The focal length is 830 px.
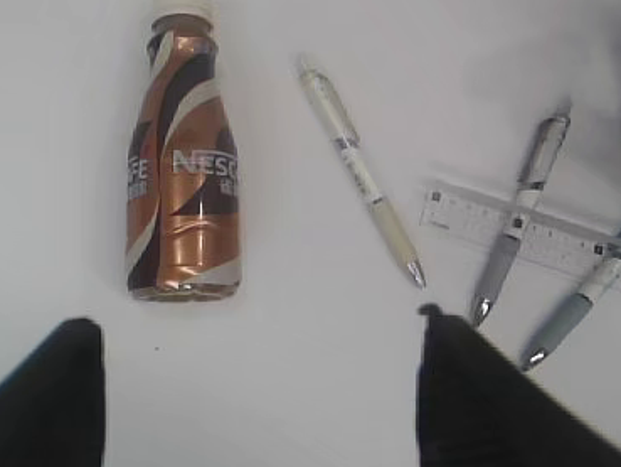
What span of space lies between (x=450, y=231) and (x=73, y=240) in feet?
0.692

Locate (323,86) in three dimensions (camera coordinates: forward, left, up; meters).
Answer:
(0.470, -0.008, 0.084)

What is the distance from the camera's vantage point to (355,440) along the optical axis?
460mm

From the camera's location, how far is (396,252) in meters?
0.470

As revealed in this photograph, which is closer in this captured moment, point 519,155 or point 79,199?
point 79,199

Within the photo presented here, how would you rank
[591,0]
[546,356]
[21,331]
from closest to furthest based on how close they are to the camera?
[21,331], [546,356], [591,0]

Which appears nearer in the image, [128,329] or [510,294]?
[128,329]

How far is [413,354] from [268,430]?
91mm

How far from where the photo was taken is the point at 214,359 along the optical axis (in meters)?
0.446

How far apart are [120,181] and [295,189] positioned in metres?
0.098

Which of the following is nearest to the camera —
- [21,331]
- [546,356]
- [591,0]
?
[21,331]

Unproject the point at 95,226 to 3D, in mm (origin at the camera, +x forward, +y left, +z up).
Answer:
(439, 115, 3)

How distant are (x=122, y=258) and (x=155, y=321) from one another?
3.8 centimetres

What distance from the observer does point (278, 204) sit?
1.524ft

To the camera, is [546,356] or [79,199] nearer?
[79,199]

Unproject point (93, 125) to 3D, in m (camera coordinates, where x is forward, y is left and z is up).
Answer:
(0.444, 0.119, 0.059)

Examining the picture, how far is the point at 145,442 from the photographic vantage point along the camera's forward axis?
433 mm

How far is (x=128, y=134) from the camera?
44.9 cm

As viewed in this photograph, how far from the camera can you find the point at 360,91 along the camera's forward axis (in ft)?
1.590

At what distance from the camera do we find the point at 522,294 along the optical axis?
493mm

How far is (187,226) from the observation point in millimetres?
393

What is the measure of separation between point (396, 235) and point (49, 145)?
19.7 cm

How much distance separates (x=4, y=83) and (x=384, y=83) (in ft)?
0.712
